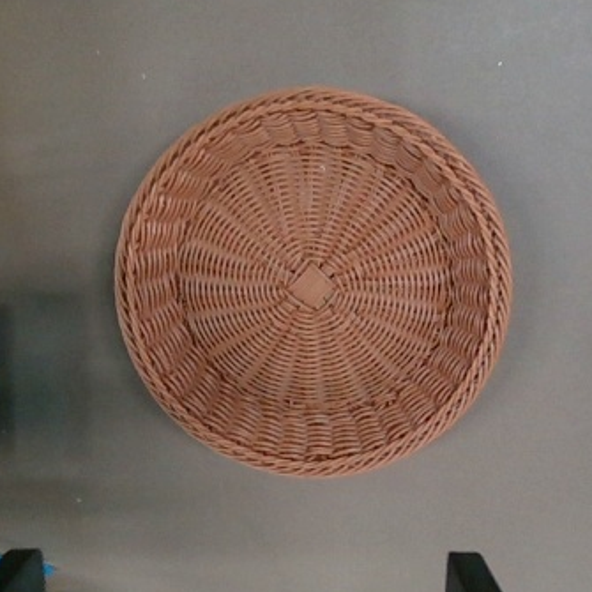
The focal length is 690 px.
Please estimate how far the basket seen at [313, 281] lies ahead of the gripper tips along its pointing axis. Estimated 39.1 centimetres.
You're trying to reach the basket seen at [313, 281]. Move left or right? I'm going with right.
